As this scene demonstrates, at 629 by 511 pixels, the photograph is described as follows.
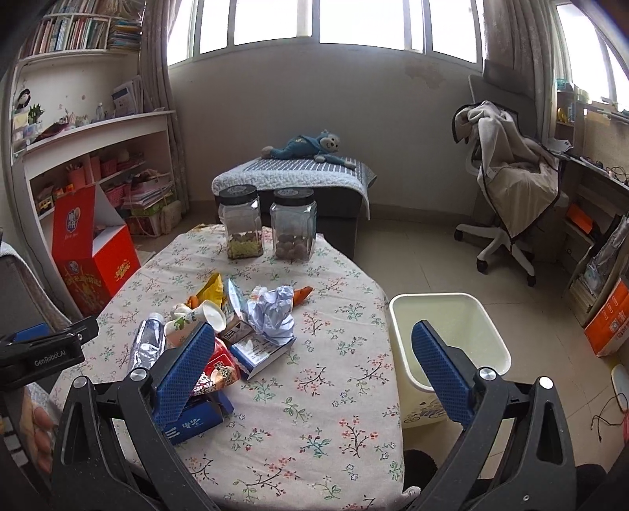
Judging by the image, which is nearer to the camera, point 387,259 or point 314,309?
point 314,309

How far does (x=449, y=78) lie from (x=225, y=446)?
5.492 ft

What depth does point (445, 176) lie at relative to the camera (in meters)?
1.267

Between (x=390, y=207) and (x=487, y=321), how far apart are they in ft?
3.644

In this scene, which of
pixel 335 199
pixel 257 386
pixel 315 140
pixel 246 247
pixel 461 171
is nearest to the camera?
pixel 257 386

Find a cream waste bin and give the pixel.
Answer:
(448, 338)

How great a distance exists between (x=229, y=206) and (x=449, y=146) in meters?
1.296

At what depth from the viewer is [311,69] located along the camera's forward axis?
1017 mm

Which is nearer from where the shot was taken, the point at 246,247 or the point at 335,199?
the point at 246,247

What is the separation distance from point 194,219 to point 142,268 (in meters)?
0.872

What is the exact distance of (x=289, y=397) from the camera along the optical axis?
291 millimetres

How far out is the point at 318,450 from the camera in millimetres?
228

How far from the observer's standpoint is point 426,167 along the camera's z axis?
125.6 centimetres

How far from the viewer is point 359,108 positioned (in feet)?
3.681

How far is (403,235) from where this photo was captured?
1.238m

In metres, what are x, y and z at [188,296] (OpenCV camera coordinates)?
(-0.253, 0.080, 0.437)

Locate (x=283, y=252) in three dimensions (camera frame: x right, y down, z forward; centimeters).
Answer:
(-7.5, -1.0, 57.3)

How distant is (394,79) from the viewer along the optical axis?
99.7 cm
